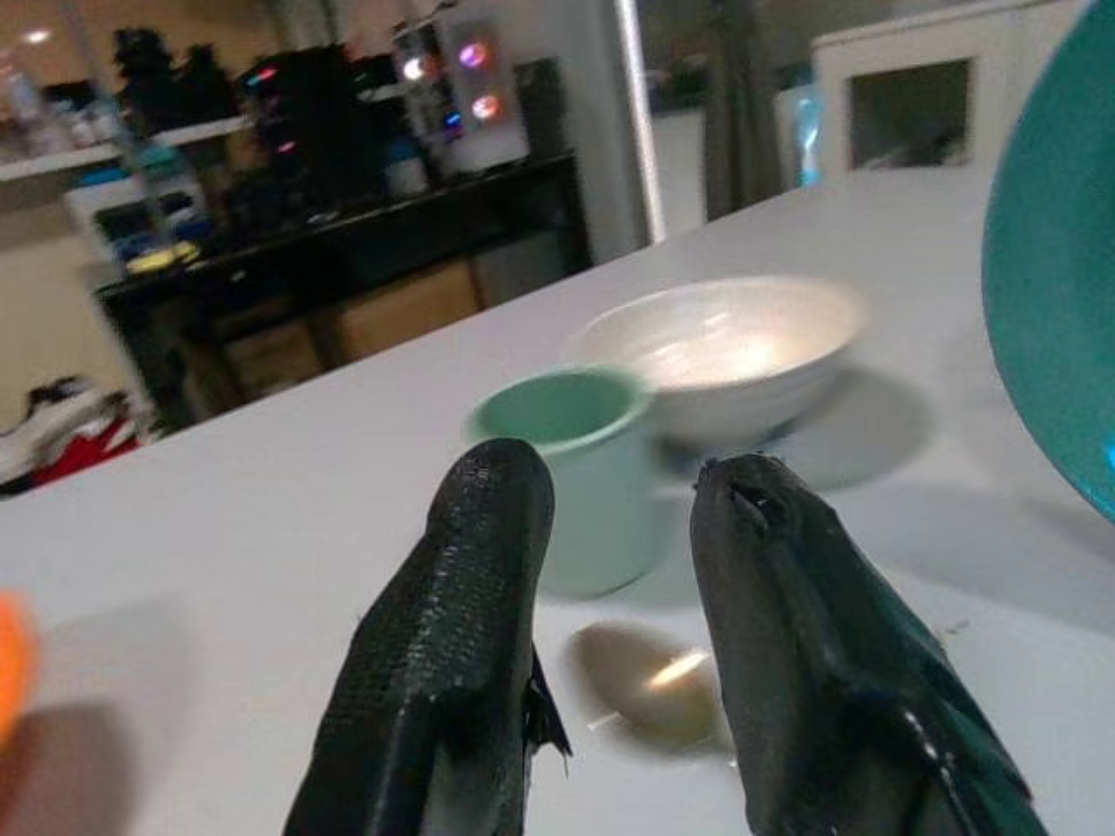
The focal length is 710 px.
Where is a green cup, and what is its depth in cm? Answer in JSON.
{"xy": [575, 462], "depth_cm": 28.3}
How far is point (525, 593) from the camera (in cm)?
7.1
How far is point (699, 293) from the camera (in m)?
0.467
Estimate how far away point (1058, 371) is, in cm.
25.4
